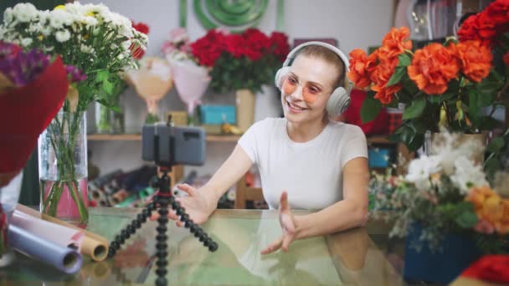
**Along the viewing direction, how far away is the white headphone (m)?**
Maybe 2.04 metres.

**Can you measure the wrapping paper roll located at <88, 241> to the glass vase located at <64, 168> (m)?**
Best guess: 0.26 metres.

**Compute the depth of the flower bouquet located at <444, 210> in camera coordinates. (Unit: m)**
Around 1.47 metres.

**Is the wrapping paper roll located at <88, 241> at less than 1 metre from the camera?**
No.

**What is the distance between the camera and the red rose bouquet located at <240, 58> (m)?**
The red rose bouquet located at <240, 58> sits about 3.36 metres away.

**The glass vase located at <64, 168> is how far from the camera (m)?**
Around 1.82 metres.

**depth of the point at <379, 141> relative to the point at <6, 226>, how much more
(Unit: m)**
It's 1.80 metres deeper.

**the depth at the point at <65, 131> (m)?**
About 1.81 metres from the camera.

